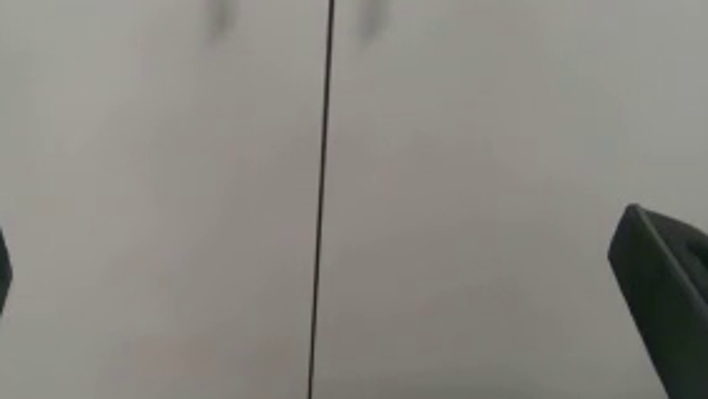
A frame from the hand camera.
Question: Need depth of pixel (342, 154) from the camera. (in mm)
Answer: 505 millimetres

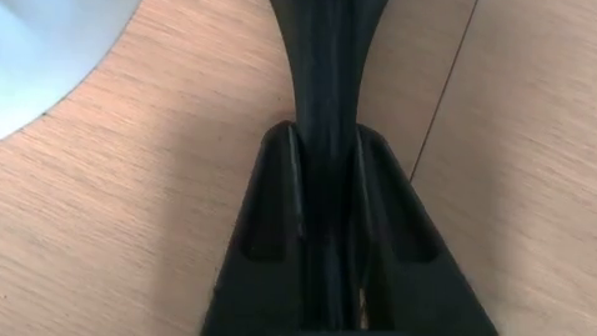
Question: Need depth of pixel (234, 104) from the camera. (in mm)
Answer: 139 millimetres

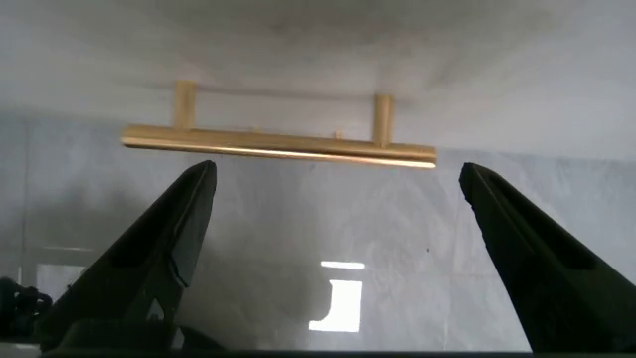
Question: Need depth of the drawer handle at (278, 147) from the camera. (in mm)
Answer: 169 millimetres

